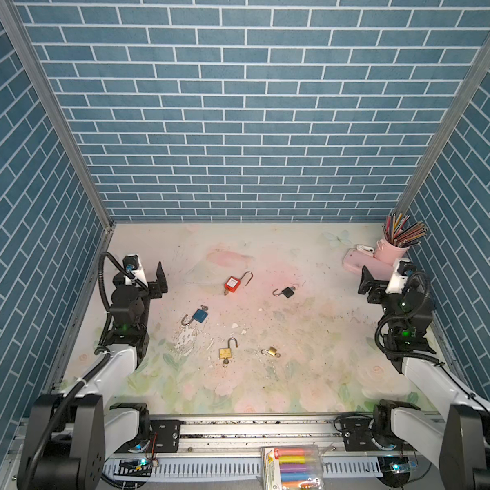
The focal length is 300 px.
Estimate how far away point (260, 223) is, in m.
1.257
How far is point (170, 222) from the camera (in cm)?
127.7
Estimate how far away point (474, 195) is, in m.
0.854
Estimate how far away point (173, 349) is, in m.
0.897
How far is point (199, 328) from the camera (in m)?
0.942
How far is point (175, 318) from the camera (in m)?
0.967
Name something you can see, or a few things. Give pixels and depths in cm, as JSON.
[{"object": "coloured pencils bunch", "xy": [397, 229], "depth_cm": 105.9}, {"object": "small brass padlock", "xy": [272, 351], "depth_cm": 89.2}, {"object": "large brass padlock", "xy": [224, 353], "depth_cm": 88.4}]
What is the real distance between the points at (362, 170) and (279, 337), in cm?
66.4
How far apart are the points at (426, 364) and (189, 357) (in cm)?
60.3
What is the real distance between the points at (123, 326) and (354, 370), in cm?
64.6
